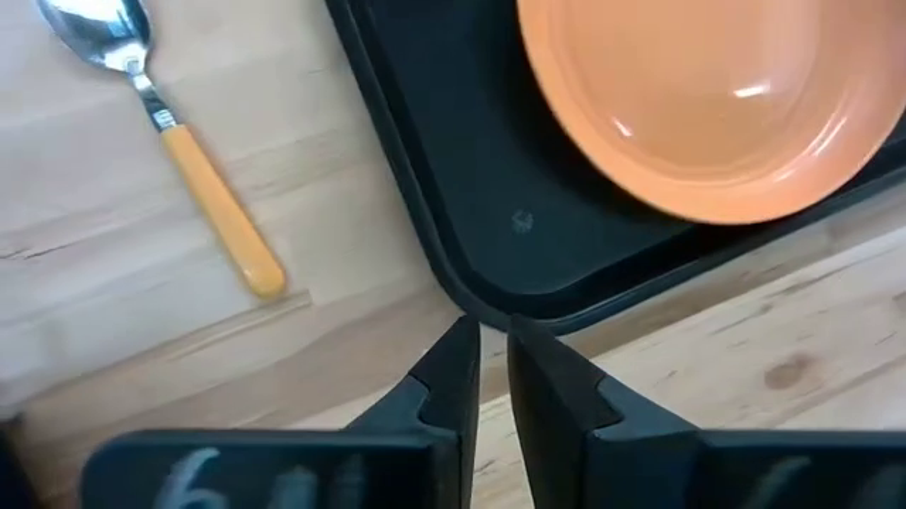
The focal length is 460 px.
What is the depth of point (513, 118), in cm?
26.6
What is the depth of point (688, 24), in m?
0.275
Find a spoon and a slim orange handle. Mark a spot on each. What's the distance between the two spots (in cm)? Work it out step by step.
Spoon: at (102, 27), depth ~ 22.1 cm
Slim orange handle: at (241, 238), depth ~ 24.2 cm
Offset in the image plane ~ 11.8 cm
Depth offset = 24.2 - 22.1 = 2.1 cm
Distance = sqrt(offset in the image plane**2 + depth offset**2) = sqrt(11.8**2 + 2.1**2) = 12.0 cm
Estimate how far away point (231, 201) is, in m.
0.240
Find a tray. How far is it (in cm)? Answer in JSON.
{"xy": [548, 249], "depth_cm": 27.4}
